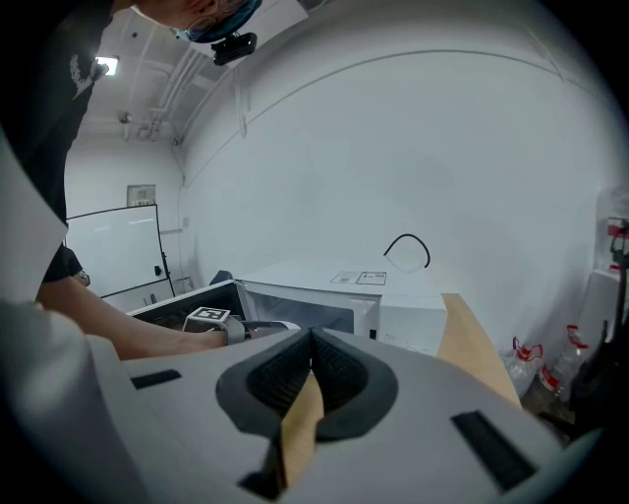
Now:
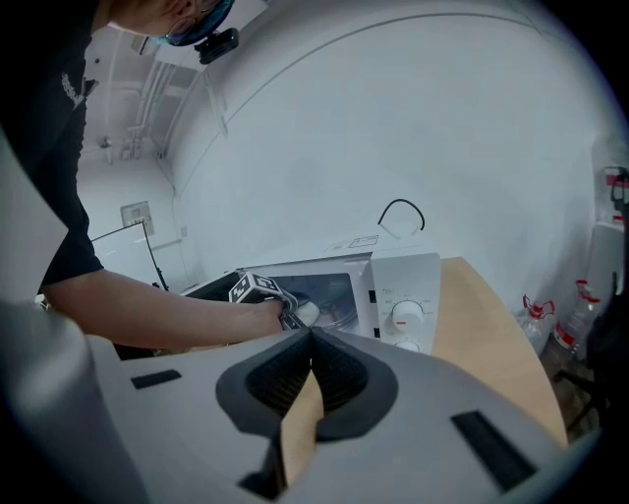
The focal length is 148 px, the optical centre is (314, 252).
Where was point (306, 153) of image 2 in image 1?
[321, 168]
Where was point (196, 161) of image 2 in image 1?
[210, 156]
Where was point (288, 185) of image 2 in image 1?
[298, 197]
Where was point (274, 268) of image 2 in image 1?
[276, 288]
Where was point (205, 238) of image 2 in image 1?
[206, 234]
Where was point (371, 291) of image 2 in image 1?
[372, 330]
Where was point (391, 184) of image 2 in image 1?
[400, 213]
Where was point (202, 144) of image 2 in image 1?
[220, 140]
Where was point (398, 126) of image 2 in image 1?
[416, 157]
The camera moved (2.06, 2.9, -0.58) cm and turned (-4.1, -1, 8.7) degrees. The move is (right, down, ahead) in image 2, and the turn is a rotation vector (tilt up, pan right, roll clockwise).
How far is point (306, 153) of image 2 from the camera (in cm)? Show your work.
In image 1: (321, 168)
Lens distortion: too large to triangulate
Depth: about 70.6 cm
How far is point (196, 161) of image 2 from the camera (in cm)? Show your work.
In image 1: (210, 156)
Lens distortion: too large to triangulate
Depth: about 123.7 cm
